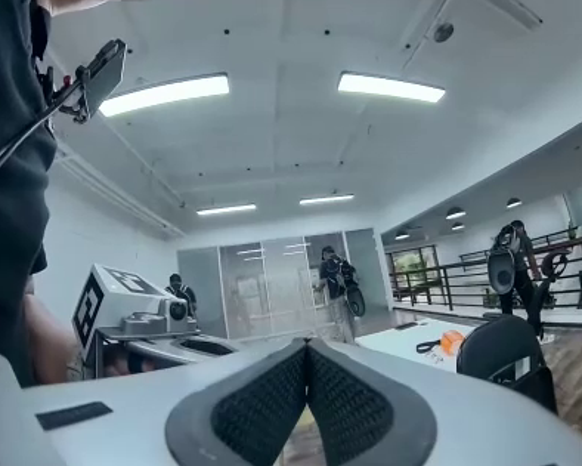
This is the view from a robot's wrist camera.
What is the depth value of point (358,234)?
About 569.2 centimeters from the camera.
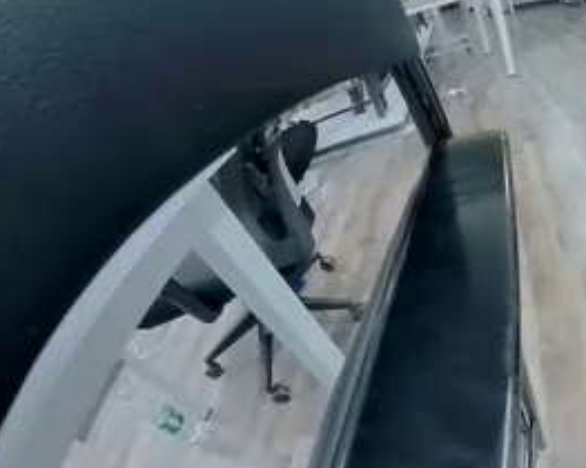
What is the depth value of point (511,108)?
About 196.5 centimeters from the camera.
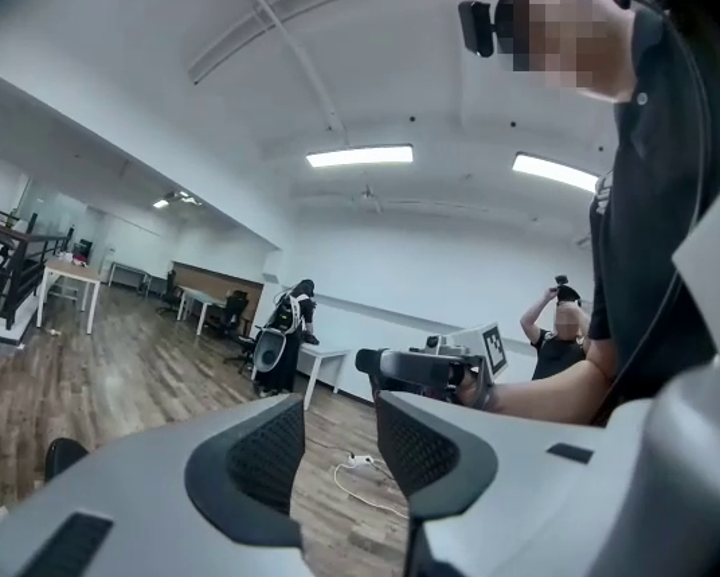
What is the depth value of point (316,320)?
About 331.1 centimeters from the camera.
